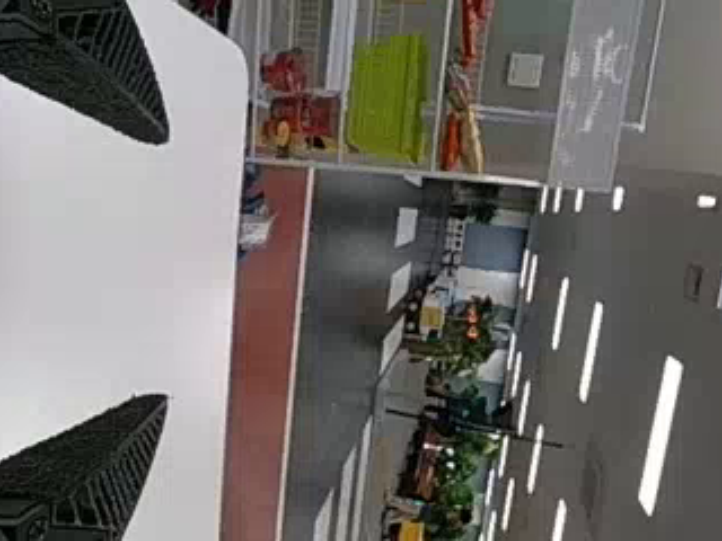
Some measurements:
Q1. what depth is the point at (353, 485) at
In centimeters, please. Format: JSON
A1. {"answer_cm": 584.7}

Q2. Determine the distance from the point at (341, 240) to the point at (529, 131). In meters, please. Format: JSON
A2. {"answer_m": 2.327}

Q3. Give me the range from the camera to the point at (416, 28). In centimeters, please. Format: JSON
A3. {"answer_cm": 202.1}

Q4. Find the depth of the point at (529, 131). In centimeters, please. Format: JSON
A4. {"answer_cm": 196.1}

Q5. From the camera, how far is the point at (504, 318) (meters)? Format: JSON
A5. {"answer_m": 10.858}

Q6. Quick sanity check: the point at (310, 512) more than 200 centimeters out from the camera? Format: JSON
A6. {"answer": true}

